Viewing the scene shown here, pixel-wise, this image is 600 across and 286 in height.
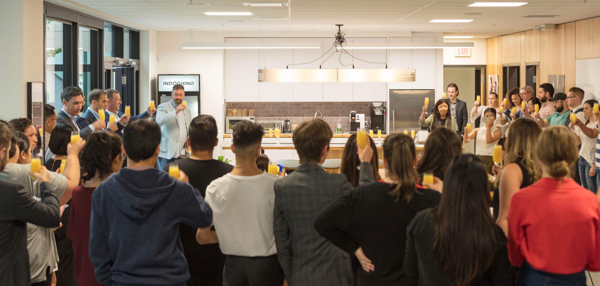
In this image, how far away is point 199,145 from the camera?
8.65 feet

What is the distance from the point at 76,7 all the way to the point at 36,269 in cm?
501

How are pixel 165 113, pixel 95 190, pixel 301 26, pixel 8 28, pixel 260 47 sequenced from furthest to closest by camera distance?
pixel 301 26 → pixel 260 47 → pixel 165 113 → pixel 8 28 → pixel 95 190

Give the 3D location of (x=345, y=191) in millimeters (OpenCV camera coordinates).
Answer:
(219, 231, 2273)

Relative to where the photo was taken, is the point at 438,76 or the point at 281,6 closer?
the point at 281,6

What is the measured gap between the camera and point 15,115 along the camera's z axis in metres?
5.32

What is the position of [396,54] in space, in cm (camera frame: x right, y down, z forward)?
(198, -182, 977)

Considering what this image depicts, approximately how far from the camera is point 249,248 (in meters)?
2.33

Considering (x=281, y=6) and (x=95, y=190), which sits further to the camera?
(x=281, y=6)

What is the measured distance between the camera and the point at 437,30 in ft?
31.4

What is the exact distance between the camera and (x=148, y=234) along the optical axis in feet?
6.43

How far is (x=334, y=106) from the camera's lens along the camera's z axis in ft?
33.7

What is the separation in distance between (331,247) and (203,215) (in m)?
0.67

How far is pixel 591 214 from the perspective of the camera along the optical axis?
1.94m

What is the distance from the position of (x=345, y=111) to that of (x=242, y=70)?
2.38 metres

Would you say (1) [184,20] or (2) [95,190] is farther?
(1) [184,20]

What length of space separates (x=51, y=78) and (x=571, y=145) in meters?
6.34

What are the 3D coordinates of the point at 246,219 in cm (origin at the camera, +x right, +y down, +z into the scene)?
(-27, 38, 234)

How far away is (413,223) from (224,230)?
95 cm

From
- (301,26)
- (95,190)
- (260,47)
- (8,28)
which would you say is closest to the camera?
(95,190)

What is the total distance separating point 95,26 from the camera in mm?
7441

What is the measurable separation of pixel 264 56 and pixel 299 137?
769 cm

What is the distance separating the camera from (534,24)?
8852 millimetres
